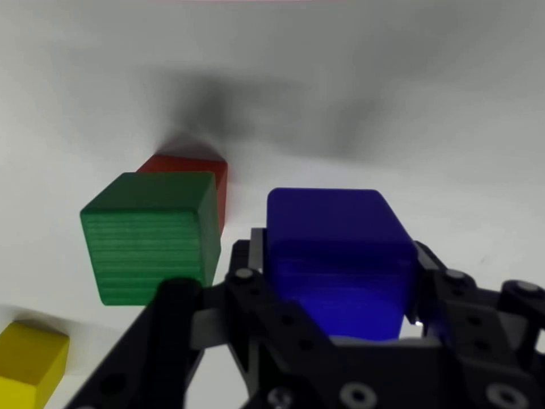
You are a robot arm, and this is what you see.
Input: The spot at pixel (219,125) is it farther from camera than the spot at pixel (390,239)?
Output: yep
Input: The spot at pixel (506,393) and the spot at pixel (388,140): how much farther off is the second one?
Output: My estimate is 173 mm.
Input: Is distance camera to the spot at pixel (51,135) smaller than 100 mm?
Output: nope
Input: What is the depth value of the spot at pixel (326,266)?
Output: 137 mm, roughly.
